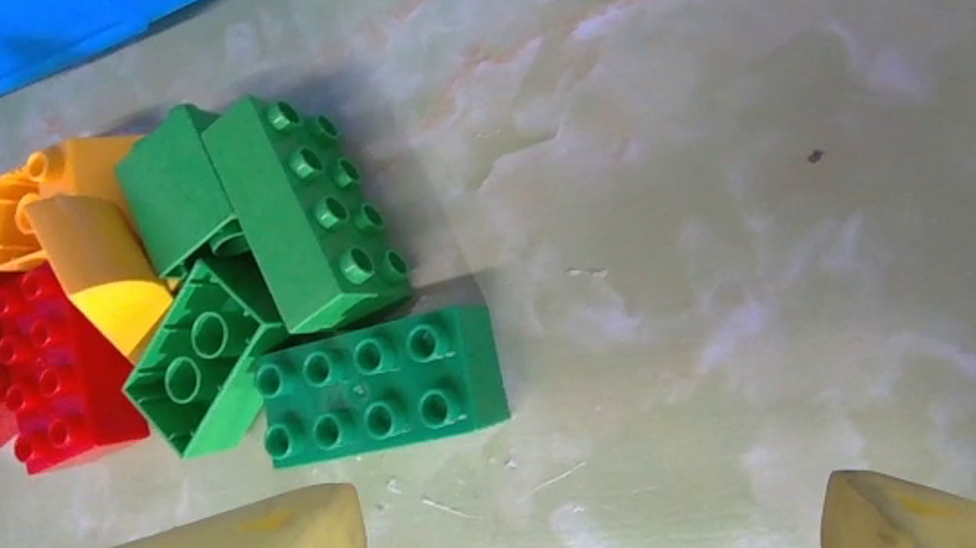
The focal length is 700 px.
Along the gripper's pointing direction, how far is the fingertip plane from the yellow-orange lego located at (x=108, y=280) (cm)? Format: JSON

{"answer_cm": 9}

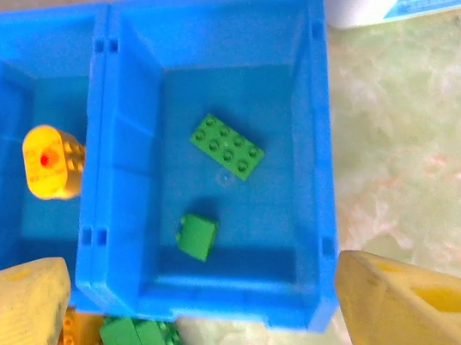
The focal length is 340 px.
Along the gripper's pointing direction, how far is the fingertip plane from the orange lego located at (x=52, y=152) (cm)? Format: JSON

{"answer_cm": 19}

